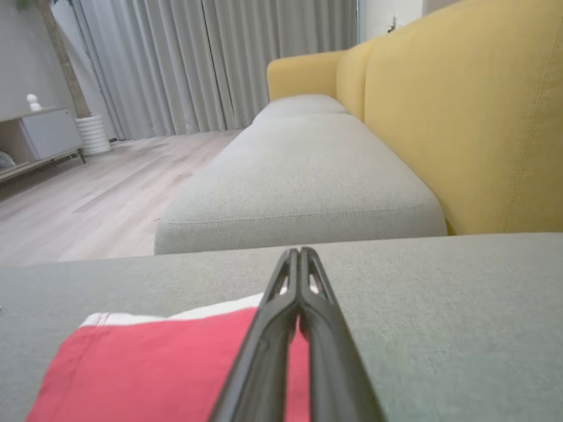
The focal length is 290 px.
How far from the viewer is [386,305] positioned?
0.741 feet

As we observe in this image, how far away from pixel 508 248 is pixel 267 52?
3.442m

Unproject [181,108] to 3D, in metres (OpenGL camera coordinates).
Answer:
(-1.162, 1.195, -3.531)

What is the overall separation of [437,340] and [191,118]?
3773mm

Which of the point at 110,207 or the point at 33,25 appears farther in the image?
the point at 33,25

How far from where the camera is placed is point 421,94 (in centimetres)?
69.5

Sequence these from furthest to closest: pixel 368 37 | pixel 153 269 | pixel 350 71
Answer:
1. pixel 368 37
2. pixel 350 71
3. pixel 153 269

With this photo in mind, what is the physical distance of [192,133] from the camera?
356.2 cm

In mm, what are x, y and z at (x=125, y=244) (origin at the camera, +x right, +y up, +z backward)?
(-642, -141, -1215)

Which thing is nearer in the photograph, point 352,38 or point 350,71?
point 350,71

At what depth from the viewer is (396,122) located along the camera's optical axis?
2.931 ft

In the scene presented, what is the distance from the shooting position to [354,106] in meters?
1.540

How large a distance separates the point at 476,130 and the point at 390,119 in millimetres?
505

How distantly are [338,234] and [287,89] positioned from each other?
247.9 cm

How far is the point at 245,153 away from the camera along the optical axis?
2.719 feet

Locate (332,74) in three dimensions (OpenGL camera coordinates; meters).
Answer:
(0.429, 1.127, -2.468)

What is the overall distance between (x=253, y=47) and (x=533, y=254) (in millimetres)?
3496

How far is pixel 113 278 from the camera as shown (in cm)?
32.1

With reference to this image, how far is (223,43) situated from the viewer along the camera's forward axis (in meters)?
3.230

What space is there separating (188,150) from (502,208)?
262.9 centimetres

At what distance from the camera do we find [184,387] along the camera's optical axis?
5.74 inches

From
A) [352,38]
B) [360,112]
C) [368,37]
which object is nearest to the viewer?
[360,112]

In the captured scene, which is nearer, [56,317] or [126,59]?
[56,317]
